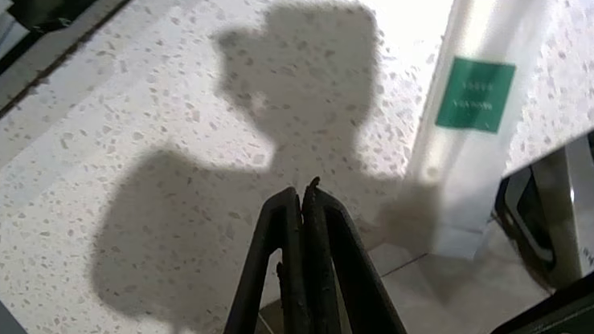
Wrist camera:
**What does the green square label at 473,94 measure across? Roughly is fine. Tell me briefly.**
Just about 3 centimeters.

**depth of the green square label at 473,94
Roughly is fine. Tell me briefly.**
Its depth is about 21 centimeters.

